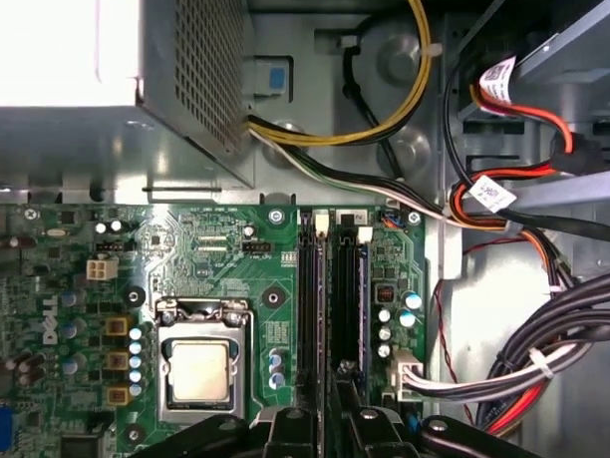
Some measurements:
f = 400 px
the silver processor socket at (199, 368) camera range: 8.0 in.
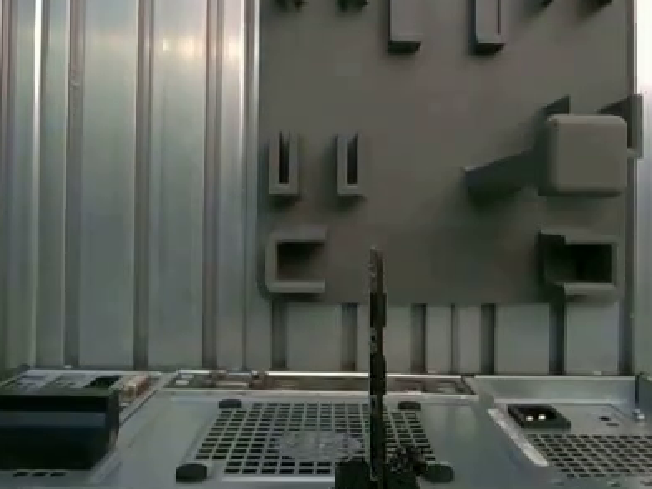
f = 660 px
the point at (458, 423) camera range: 10.9 in.
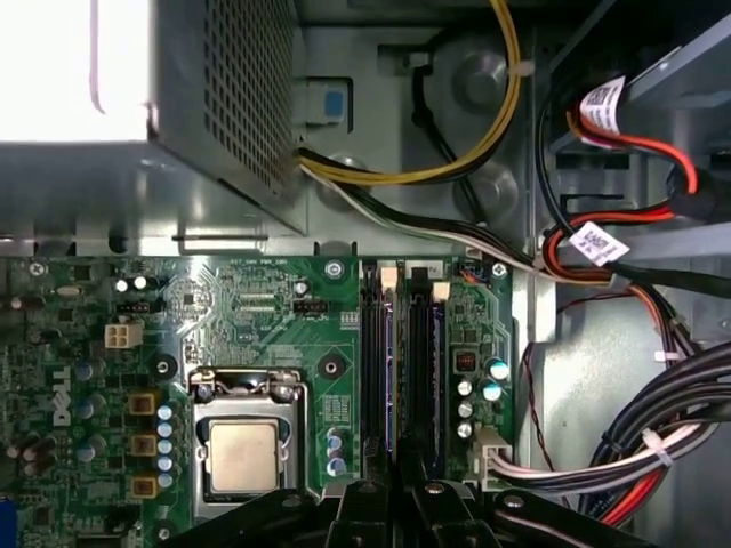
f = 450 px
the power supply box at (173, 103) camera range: 2.5 in.
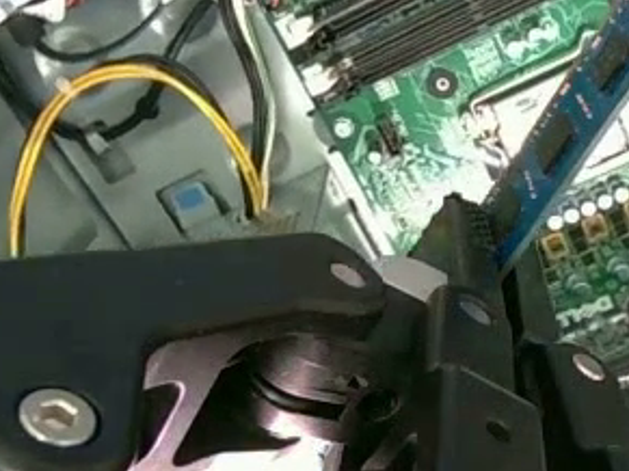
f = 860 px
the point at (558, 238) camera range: 13.9 in.
